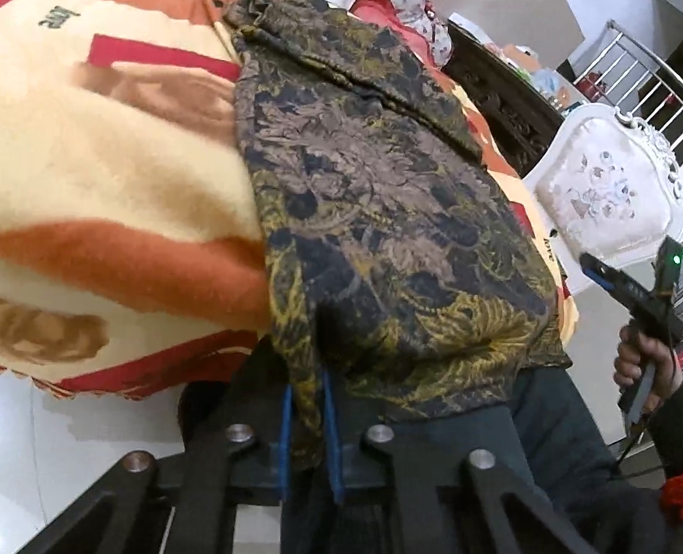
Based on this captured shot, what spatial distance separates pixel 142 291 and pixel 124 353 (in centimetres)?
23.8

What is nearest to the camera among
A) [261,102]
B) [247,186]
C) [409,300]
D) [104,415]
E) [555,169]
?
[247,186]

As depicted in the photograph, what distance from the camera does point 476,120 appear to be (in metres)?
0.738

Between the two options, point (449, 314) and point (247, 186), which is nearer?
point (247, 186)

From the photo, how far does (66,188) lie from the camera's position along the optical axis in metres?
0.069

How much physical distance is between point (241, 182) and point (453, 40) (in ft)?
5.940

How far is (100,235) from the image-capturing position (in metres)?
0.074

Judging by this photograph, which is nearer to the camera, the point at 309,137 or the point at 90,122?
the point at 90,122

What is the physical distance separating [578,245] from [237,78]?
949 mm

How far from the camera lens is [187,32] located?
0.192m

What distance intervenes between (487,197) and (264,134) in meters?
0.272

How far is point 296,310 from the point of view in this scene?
9.8 centimetres

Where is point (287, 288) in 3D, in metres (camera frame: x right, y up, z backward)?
(-0.016, -0.004, -0.100)

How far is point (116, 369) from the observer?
283mm

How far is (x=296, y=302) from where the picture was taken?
0.098 m

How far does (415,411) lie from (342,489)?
9.0 centimetres

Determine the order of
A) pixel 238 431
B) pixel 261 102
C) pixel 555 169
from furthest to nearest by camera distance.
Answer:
pixel 555 169
pixel 261 102
pixel 238 431

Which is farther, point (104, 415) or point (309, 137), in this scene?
point (104, 415)

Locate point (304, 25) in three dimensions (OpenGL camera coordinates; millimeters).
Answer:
(-36, 315, -325)

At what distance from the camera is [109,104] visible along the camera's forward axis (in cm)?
9.1

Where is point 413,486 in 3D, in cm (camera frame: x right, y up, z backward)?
(1.7, -4.4, -5.9)

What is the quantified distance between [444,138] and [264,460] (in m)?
0.404

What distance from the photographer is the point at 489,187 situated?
1.248 feet
